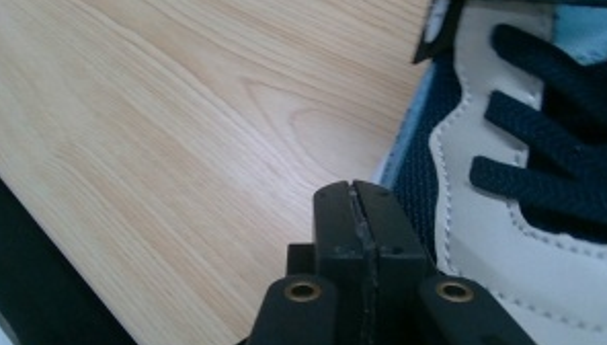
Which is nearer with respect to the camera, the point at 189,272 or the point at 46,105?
the point at 189,272

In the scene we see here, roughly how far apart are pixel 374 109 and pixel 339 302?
4.51 inches

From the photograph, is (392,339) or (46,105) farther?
(46,105)

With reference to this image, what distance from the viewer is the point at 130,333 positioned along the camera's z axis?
152 millimetres

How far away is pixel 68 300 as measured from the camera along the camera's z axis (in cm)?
22.5

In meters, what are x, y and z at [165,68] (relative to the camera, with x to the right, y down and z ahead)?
(-0.064, -0.048, 0.211)

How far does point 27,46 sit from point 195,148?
127mm

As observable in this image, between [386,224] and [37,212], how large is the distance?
157mm

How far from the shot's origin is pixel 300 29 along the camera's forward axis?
0.208 meters

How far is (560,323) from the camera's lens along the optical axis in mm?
111

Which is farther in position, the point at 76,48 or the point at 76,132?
the point at 76,48

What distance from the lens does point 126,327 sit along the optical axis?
153 millimetres

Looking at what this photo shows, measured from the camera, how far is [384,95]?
0.181m

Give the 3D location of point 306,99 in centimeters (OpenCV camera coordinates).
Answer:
(0.1, -3.0, 18.7)

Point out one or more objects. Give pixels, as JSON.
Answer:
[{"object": "laces", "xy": [595, 152]}]

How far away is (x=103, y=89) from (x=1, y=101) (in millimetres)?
55

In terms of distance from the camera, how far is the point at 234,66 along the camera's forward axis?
0.667 ft

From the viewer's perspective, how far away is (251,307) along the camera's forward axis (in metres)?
0.147
